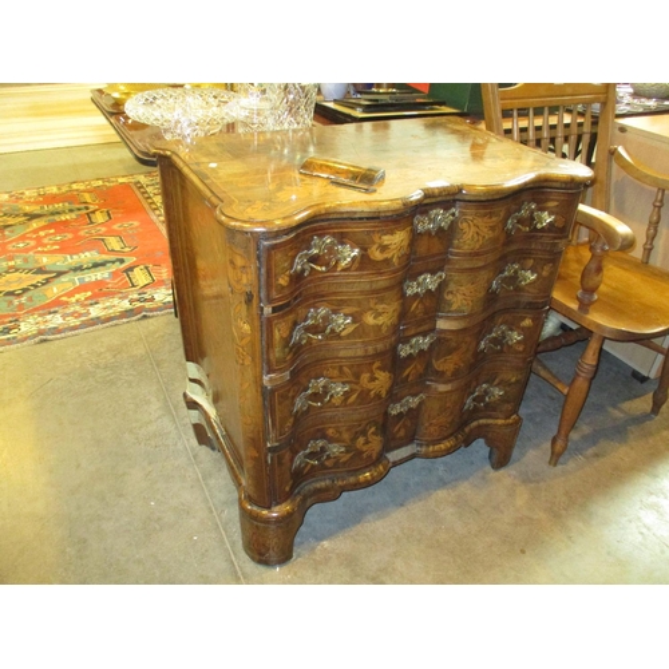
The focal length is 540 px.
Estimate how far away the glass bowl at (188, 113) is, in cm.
187.2
